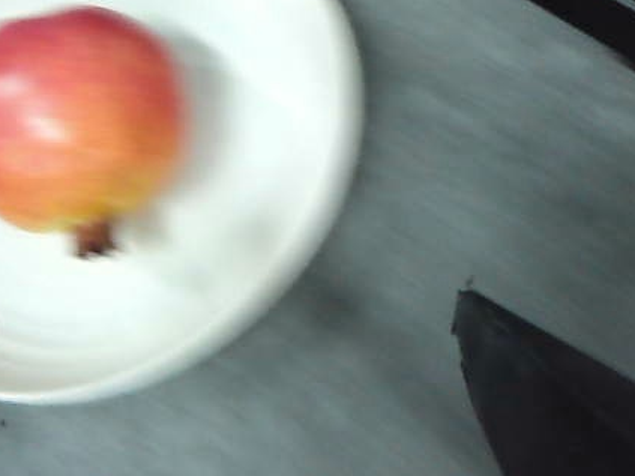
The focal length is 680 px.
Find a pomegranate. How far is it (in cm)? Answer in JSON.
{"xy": [69, 116], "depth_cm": 19.6}
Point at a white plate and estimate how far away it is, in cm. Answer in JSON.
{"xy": [254, 26], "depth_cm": 26.9}
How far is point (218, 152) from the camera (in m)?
0.259
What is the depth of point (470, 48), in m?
0.251
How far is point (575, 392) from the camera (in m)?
0.088
